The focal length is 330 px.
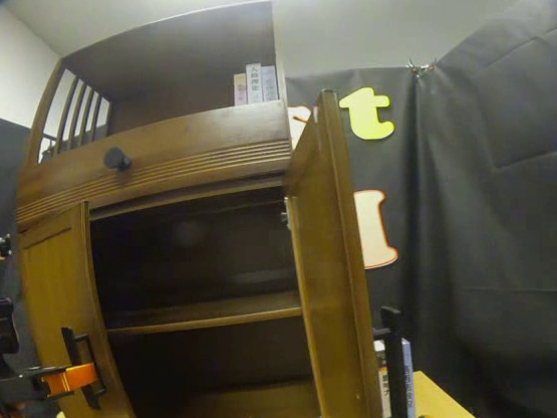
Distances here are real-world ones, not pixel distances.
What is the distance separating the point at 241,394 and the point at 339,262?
69.7 cm

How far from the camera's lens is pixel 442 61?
1.03 meters

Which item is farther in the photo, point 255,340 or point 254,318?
point 255,340

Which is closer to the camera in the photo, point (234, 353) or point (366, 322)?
point (366, 322)

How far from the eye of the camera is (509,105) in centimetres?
67.0

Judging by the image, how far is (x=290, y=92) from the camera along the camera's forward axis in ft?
4.49

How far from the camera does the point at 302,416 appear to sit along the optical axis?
1.713ft

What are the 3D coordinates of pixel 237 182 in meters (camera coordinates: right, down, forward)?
(-0.065, -0.049, 0.504)

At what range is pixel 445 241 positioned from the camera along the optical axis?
95.1 centimetres

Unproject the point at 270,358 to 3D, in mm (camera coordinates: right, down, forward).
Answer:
(-34, 460, 802)

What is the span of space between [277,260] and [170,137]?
0.47 m

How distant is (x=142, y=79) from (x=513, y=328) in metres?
1.30

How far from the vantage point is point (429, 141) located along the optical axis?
1098 mm

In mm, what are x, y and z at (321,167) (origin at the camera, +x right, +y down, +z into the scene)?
(31, -36, 239)

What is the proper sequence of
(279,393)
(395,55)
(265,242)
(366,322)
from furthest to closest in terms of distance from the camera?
(395,55) > (265,242) > (279,393) > (366,322)

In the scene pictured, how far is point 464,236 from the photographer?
0.84m

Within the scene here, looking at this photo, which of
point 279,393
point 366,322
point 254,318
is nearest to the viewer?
point 366,322

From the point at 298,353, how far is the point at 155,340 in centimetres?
43.3

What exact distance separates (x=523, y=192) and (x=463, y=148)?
0.32 metres

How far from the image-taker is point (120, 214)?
1.678 ft

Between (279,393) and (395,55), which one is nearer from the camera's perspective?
(279,393)

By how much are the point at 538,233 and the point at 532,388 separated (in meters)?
0.42

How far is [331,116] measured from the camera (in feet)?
0.71
